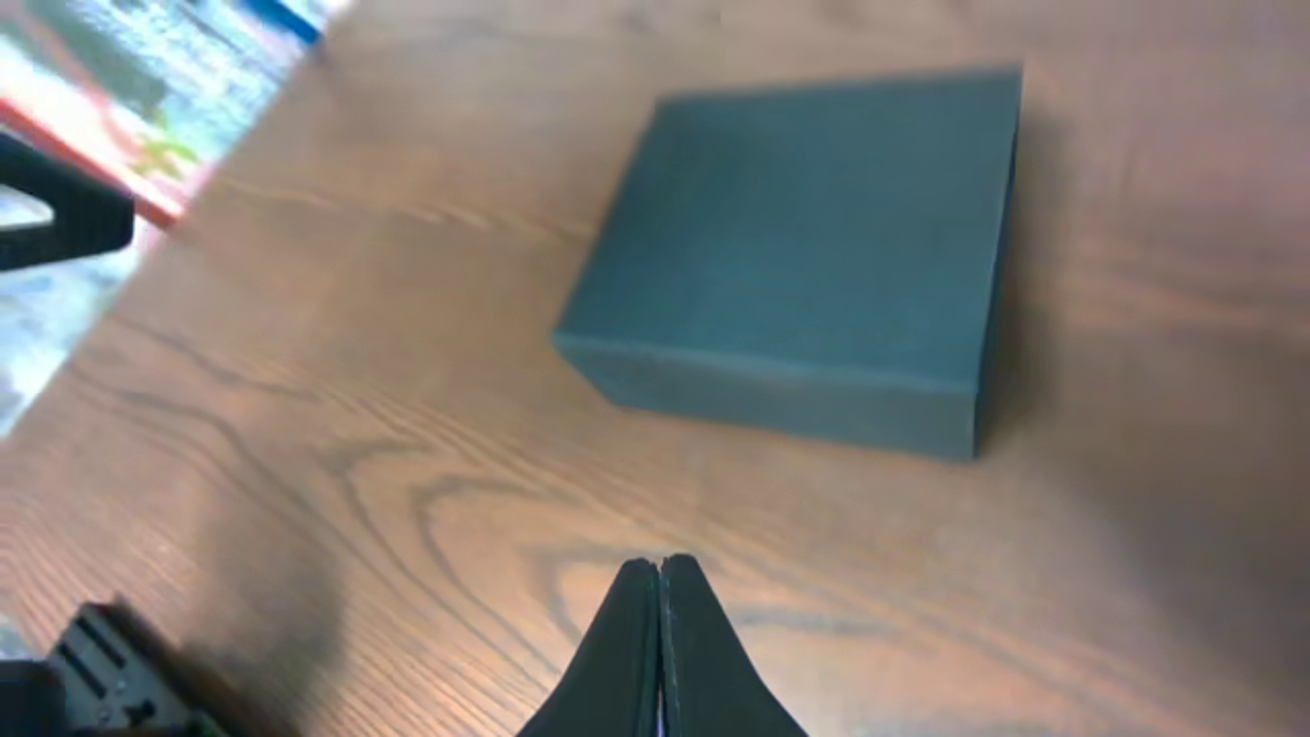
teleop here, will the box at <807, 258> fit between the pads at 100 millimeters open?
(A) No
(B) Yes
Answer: A
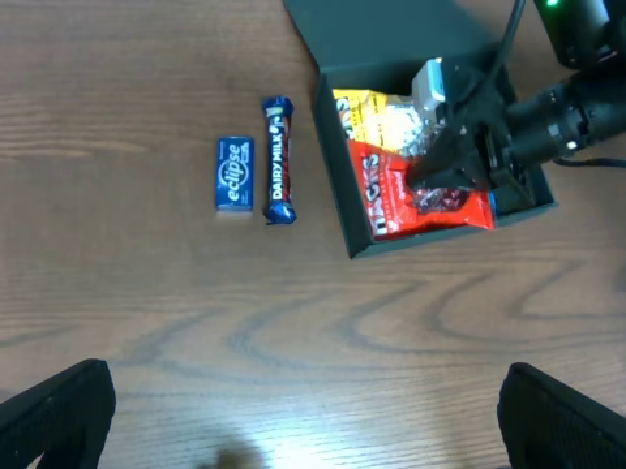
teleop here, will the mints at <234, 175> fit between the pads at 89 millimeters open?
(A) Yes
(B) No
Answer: A
